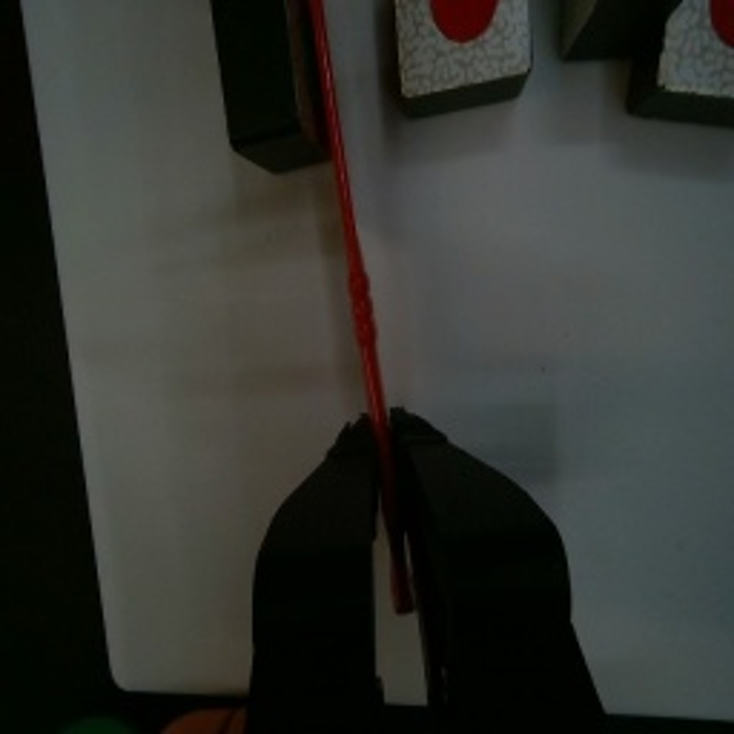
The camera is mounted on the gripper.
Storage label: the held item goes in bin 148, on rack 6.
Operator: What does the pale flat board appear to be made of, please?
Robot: Apparently smooth plastic
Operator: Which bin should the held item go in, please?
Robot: It should go in bin 148.
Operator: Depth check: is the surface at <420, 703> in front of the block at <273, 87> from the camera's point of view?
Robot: No.
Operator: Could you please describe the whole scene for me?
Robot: A black gripper is holding a thin red stick with a twisted section over a white board with rounded corners. Near the top are several dark-sided blocks, some showing a white crackle-patterned face with a red spot, resembling toy sushi rolls. The lighting is dim, and the area around the board is dark.
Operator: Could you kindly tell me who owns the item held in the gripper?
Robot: I'm sorry, but I can't tell who owns it from a photo.
